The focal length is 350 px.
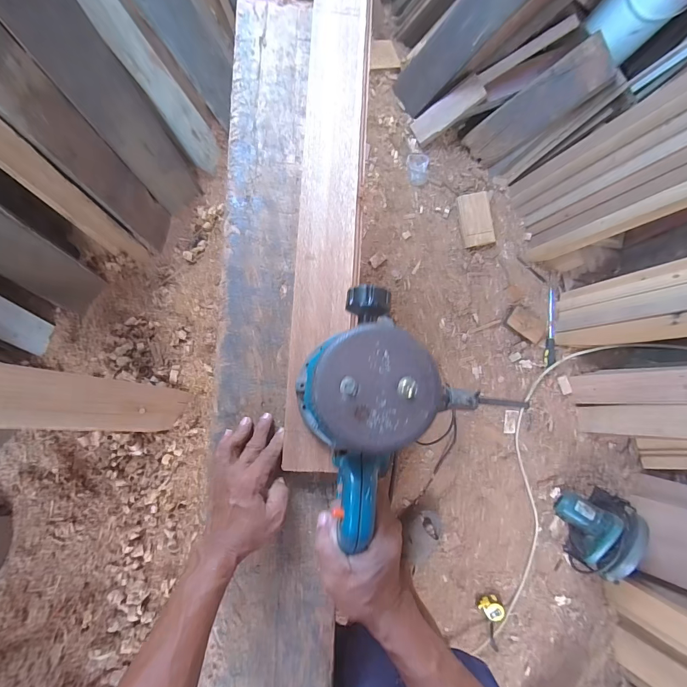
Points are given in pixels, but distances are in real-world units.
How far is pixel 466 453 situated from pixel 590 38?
3.831ft

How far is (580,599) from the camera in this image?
1091 mm

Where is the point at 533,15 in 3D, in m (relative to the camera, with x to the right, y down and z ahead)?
(0.499, -0.860, 0.964)

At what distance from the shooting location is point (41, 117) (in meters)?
0.650

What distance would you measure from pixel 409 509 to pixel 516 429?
437mm

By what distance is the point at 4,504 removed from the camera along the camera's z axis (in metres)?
0.674

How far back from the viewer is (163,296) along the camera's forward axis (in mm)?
925

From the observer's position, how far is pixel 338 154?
1.697ft

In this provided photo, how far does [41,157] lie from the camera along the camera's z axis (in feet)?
2.225

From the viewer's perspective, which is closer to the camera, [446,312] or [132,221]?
[132,221]

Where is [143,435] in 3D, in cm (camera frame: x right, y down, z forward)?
(-46.9, 21.7, 81.5)

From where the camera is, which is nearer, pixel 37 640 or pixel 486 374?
pixel 37 640

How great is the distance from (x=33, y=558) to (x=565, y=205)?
62.36 inches

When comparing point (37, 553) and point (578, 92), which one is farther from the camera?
point (578, 92)

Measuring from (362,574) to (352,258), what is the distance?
37.8 cm

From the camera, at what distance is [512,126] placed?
3.597 ft

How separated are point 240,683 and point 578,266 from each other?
4.504ft

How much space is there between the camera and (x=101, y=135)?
0.741m

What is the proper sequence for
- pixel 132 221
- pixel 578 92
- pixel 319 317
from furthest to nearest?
pixel 578 92, pixel 132 221, pixel 319 317

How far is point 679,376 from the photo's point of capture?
93.5 centimetres

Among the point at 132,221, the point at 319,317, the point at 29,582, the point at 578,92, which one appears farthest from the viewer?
the point at 578,92

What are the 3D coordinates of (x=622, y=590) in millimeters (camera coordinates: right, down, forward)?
(884, 786, 1092)

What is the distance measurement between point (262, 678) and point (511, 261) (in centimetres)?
124.0
